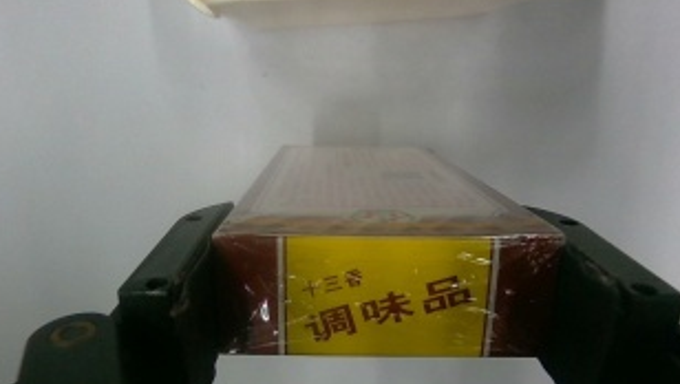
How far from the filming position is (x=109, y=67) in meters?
0.223

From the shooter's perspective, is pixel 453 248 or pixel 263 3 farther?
pixel 263 3

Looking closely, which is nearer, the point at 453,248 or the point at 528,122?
the point at 453,248

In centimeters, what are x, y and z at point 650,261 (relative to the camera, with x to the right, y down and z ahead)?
(15.8, 3.6, 24.7)

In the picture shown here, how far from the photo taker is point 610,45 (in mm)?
229

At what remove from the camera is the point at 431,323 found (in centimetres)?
8.1

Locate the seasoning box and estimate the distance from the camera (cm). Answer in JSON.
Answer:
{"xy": [387, 274], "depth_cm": 7.9}

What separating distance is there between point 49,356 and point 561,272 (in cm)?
7.9

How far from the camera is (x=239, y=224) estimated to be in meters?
0.084

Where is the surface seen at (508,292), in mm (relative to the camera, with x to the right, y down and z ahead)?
(29, 17, 81)

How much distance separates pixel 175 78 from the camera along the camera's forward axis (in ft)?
0.740

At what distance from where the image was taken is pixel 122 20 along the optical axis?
22.0 cm

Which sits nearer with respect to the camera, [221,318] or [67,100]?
[221,318]

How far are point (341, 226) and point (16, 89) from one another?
8.45 inches

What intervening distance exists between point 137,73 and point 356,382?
0.630 feet

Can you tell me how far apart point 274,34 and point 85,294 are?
0.535ft

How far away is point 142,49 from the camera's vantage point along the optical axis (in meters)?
0.223

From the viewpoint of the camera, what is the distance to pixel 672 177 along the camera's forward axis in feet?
0.787
